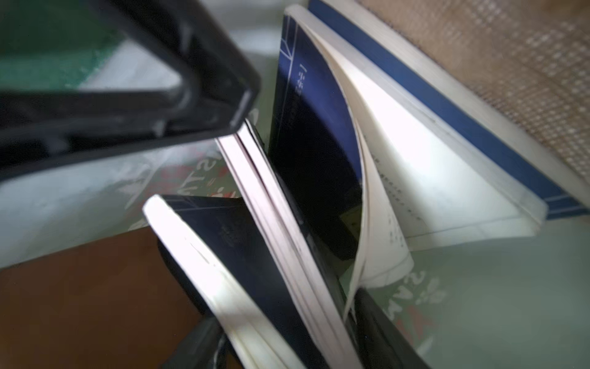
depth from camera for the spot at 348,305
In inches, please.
3.3 inches
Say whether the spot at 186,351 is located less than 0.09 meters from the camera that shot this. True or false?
true
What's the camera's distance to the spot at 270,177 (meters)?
0.076 meters
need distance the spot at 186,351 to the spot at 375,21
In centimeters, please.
13.2 centimeters
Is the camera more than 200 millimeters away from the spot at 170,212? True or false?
false
